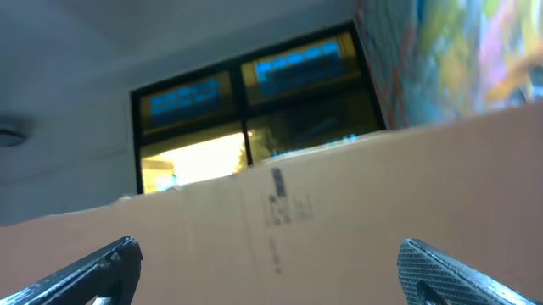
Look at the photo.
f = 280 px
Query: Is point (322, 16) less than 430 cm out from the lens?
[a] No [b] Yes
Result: [b] Yes
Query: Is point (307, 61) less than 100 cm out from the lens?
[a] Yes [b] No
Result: [b] No
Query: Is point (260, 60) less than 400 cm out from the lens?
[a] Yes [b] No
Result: [a] Yes
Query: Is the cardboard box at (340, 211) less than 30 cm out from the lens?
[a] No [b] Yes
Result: [a] No
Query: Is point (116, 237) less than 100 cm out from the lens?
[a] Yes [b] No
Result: [a] Yes
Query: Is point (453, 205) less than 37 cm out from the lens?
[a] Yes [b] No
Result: [b] No
